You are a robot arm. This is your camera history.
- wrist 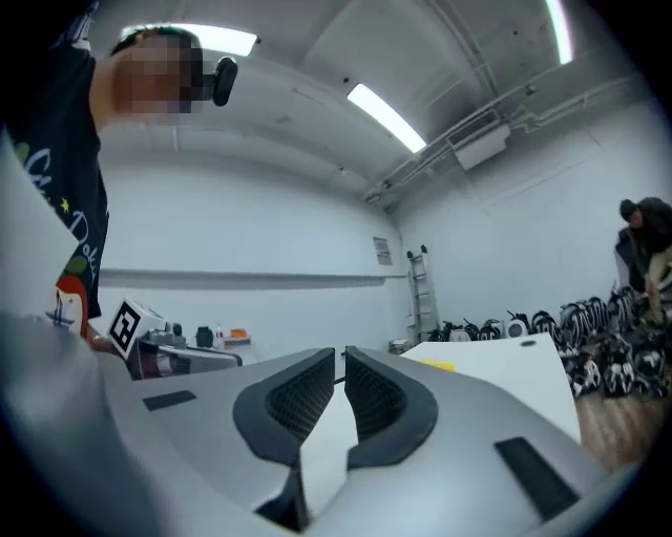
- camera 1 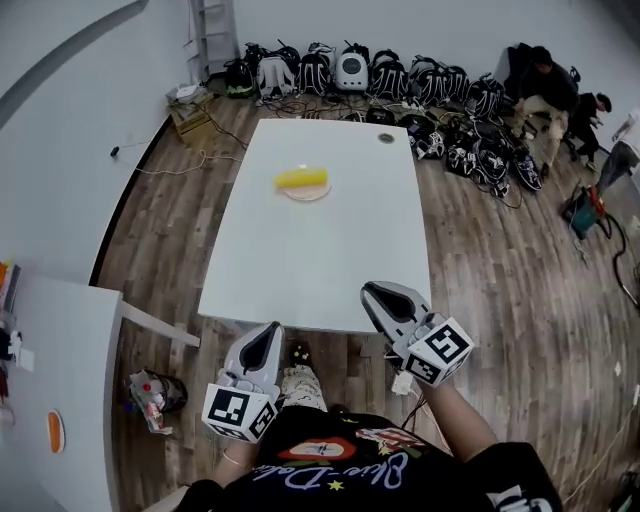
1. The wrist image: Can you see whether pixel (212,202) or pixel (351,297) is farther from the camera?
pixel (351,297)
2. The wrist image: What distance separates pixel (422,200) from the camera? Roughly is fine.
295 centimetres
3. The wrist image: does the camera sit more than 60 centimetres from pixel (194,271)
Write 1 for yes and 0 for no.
1
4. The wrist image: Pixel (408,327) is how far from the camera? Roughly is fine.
283 centimetres
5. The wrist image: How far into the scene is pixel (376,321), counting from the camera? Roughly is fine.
240 centimetres
